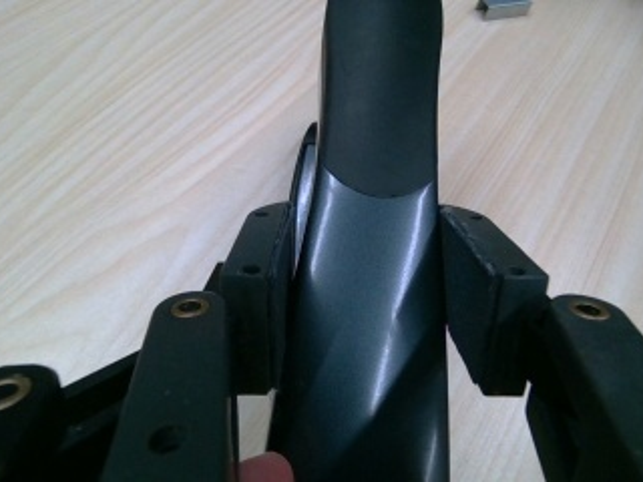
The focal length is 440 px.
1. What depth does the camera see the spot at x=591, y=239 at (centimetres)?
20.5 cm
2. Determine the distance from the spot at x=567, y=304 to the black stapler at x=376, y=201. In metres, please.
0.045 m
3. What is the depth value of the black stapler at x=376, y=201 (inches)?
4.0 in
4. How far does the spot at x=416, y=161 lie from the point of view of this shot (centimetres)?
10.5 cm
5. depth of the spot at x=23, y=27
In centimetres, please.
25.3 cm
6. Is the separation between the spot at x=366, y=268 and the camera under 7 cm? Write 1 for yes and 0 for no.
0
